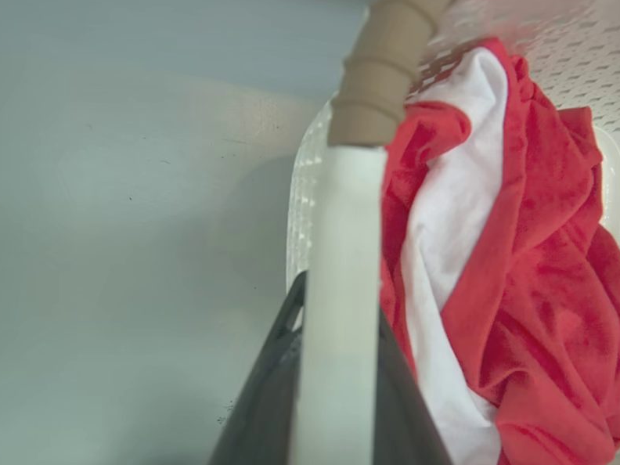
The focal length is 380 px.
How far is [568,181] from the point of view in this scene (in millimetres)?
155

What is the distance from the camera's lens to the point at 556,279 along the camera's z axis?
0.16 meters

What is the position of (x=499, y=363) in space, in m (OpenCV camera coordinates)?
(0.073, 0.051, 0.139)

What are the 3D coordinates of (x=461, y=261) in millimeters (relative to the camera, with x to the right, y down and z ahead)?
(56, 11, 137)

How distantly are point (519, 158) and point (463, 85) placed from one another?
3.4 centimetres

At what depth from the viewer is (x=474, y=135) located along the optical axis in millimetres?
139

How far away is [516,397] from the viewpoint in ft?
0.44

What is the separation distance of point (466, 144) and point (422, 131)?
18mm

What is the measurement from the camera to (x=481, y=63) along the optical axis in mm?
142

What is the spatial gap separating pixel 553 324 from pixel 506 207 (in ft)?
0.18

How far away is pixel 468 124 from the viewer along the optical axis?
13.4cm

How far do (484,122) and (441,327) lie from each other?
0.08 m

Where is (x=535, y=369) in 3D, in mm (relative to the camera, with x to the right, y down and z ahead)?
(86, 52, 136)

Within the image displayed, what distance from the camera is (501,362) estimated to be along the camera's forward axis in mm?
139

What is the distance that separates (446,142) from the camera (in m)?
0.13

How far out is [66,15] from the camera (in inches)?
11.64

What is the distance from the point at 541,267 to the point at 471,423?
0.07 m
